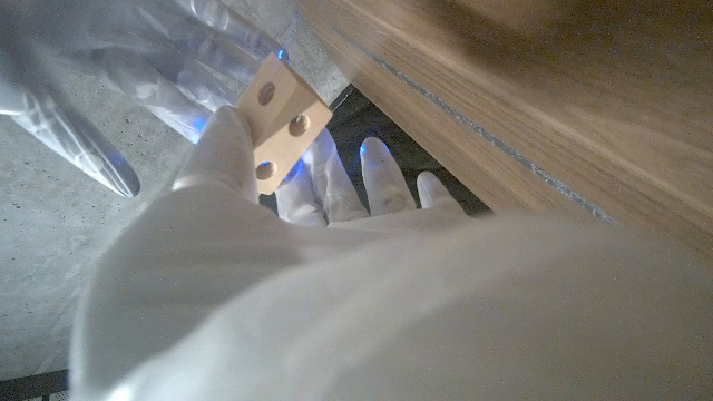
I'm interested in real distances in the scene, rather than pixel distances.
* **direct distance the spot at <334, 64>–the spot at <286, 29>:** 168 mm.
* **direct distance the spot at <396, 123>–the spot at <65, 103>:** 588 mm.
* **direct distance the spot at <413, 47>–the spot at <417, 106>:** 144 mm.
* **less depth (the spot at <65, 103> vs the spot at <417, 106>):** The spot at <65, 103>.
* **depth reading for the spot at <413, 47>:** 268 mm.
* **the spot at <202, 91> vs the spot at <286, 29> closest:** The spot at <202, 91>.
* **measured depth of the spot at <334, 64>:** 770 mm.
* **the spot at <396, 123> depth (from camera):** 642 mm.
